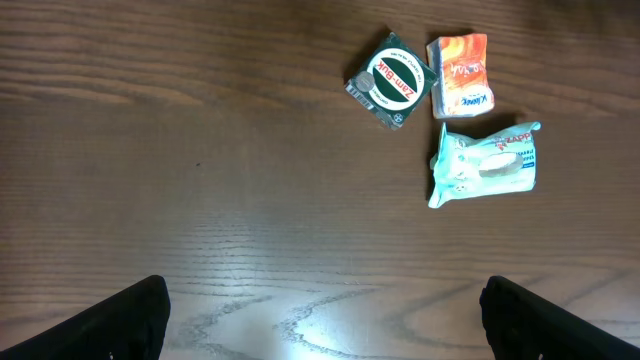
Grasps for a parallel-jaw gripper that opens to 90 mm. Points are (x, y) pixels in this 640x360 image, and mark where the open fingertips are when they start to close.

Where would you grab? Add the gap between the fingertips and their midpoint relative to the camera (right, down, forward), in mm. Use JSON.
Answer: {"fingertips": [[476, 124], [478, 204]], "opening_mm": 82, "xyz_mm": [157, -16, 328]}

